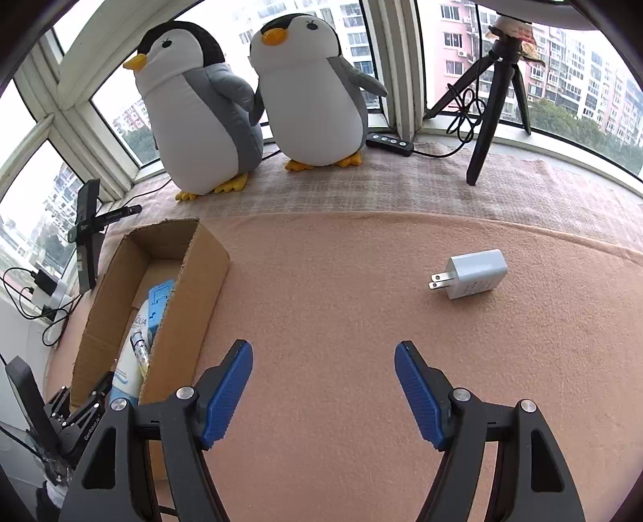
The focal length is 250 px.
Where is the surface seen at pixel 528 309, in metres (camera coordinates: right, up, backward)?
(0.179, -0.027, -0.160)

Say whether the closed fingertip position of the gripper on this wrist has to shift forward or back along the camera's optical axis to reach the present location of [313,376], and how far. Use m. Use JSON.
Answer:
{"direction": "forward", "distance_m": 0.054}

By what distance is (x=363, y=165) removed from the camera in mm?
294

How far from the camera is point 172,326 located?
0.173m

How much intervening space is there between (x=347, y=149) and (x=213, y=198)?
0.693 feet

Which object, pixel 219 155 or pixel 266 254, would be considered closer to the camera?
pixel 266 254

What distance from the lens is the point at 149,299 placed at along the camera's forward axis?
0.752ft

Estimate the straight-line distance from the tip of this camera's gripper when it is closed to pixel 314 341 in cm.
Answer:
7.0

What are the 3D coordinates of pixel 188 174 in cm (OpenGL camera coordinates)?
(-20.2, 15.7, -30.9)

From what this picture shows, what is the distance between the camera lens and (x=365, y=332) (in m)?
0.191

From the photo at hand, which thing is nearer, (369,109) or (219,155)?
(219,155)

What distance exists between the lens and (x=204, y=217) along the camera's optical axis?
32.2cm

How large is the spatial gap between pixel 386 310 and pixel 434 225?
0.101 m

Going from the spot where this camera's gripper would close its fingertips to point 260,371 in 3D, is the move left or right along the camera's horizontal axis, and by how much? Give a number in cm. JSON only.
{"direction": "left", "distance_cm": 5.4}

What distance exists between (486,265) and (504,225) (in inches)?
3.64

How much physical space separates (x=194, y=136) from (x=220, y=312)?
0.785ft

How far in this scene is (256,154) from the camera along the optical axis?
314 millimetres

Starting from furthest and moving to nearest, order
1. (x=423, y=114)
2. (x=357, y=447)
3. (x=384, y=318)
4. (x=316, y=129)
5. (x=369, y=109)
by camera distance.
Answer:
(x=369, y=109) → (x=423, y=114) → (x=316, y=129) → (x=384, y=318) → (x=357, y=447)

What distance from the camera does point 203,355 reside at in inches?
8.40

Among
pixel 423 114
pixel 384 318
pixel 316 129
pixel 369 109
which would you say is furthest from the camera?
pixel 369 109

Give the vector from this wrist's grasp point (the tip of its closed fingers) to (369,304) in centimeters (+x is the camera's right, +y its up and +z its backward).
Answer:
(3.8, 1.6, -7.2)

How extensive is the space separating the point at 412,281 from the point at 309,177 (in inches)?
7.61

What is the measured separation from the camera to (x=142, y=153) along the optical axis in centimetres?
46.6

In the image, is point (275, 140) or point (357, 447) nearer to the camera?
point (357, 447)

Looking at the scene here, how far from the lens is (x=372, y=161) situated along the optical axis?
11.58 inches

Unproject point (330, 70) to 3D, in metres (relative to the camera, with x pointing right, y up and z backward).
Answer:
(0.008, 0.219, -0.193)

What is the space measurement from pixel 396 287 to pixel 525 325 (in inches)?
4.85
